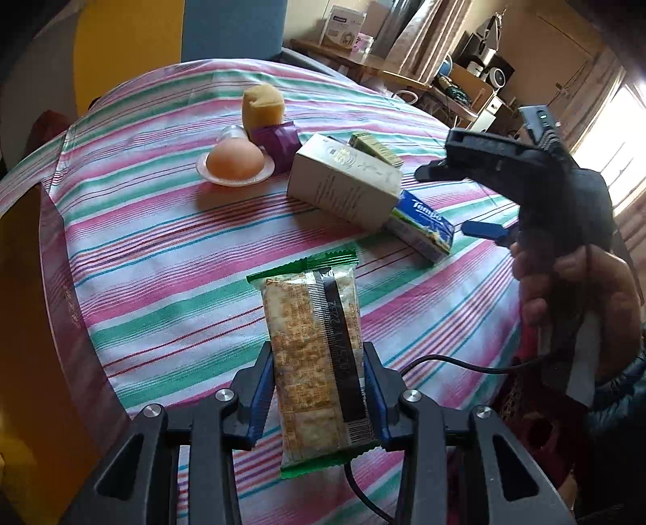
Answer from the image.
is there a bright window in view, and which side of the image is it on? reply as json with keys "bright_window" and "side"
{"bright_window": true, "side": "right"}

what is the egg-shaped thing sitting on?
it's sitting on a small white dish on the striped cloth.

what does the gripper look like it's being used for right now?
grasping a snack packet

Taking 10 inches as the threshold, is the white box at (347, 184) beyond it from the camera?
Nope

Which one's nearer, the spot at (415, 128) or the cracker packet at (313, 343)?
The cracker packet at (313, 343)

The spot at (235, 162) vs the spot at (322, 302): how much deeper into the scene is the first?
3.1 inches

